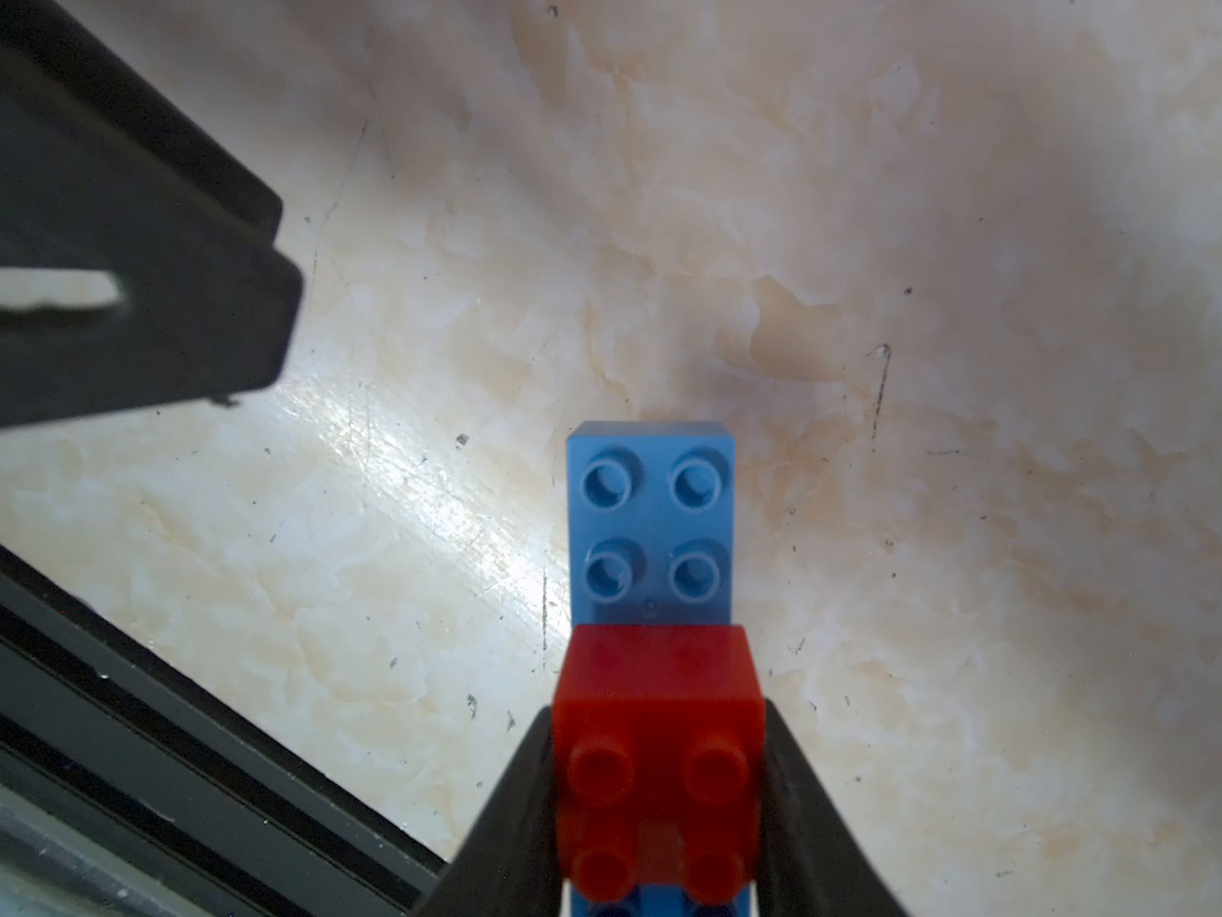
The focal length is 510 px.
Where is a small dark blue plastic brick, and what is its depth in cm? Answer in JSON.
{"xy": [648, 472], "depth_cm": 9.5}
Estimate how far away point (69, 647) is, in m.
0.166
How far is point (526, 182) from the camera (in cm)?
15.9
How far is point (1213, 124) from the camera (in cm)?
17.7
